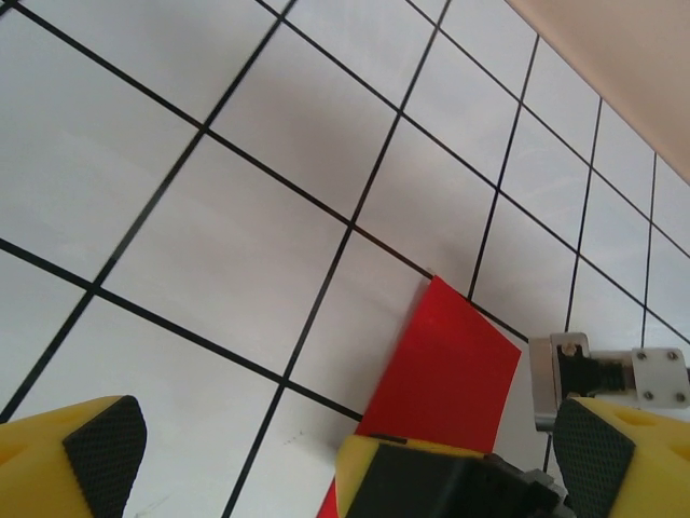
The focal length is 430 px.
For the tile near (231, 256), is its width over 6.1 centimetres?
Yes.
